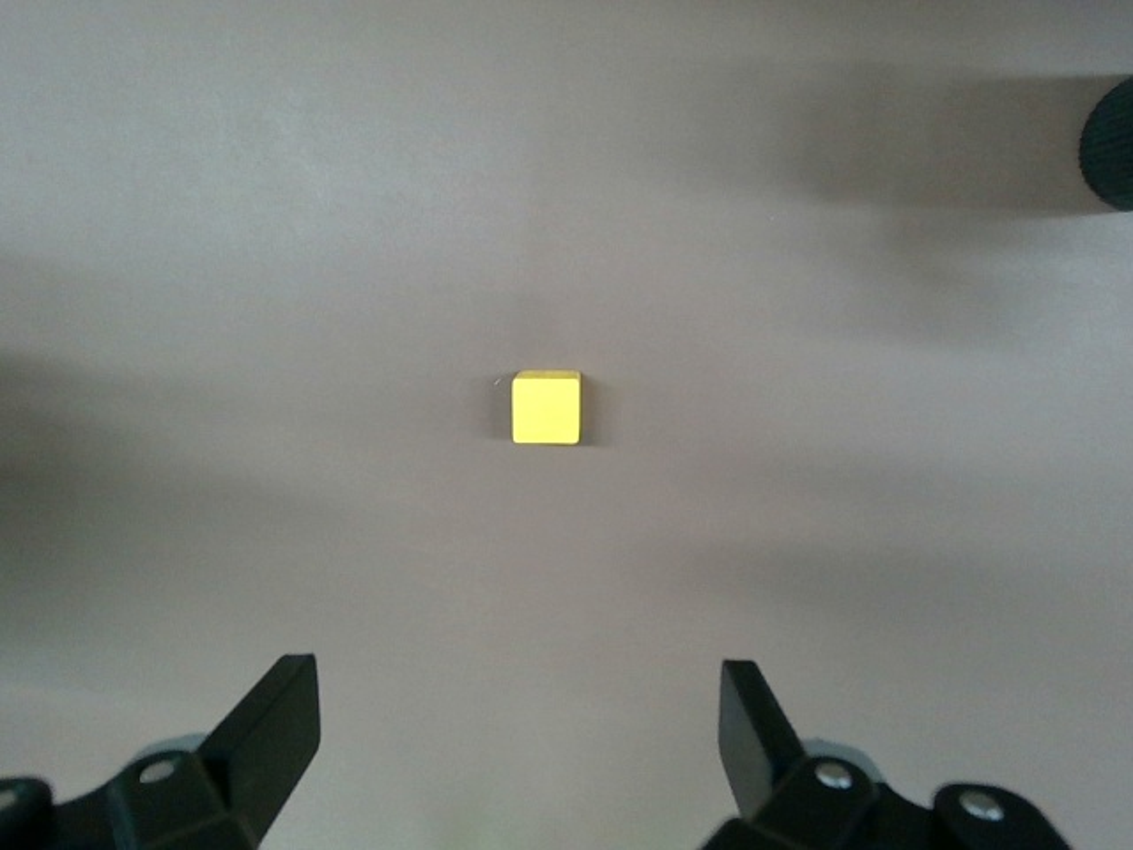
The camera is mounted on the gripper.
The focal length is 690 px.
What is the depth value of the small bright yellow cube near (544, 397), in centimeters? 51.0 cm
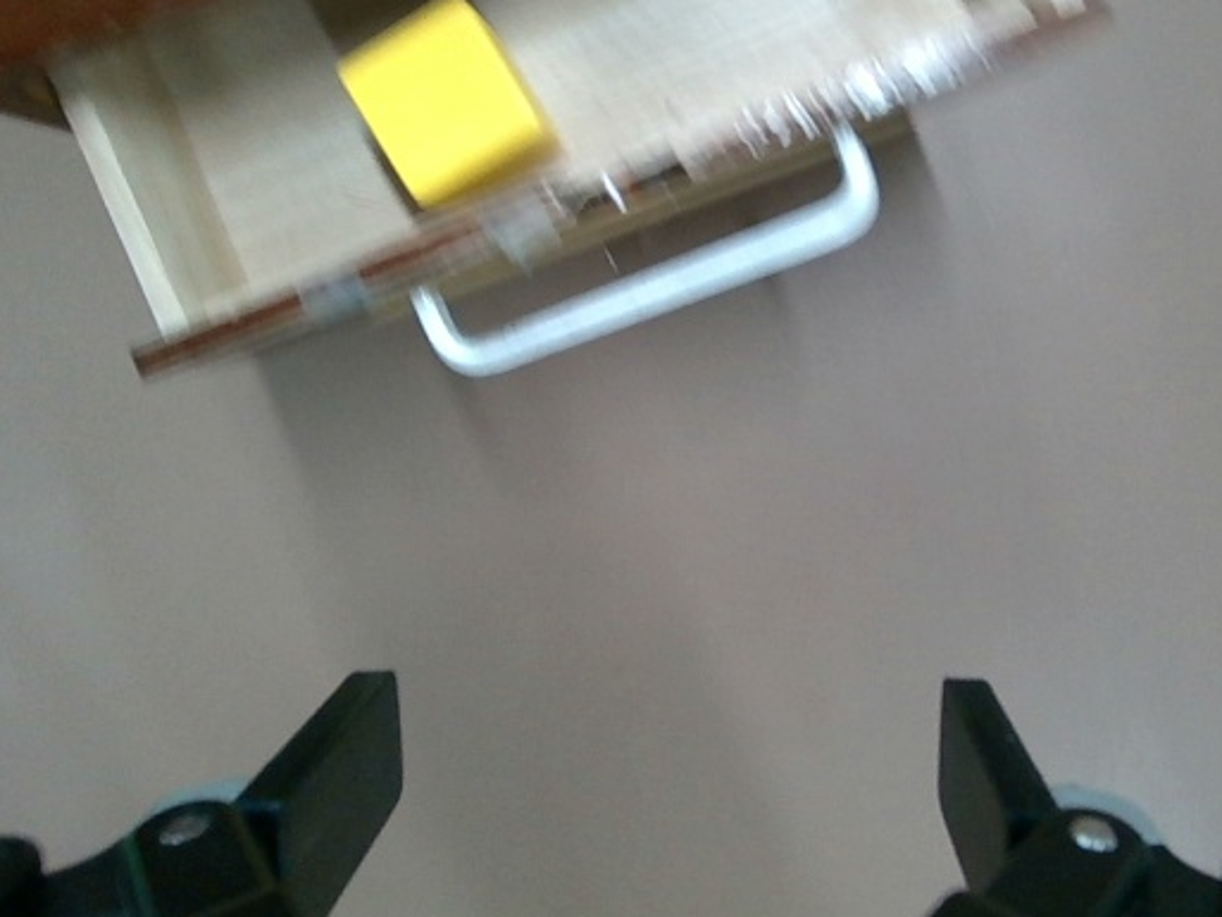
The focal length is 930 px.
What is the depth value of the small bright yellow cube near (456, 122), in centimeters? 30.5 cm
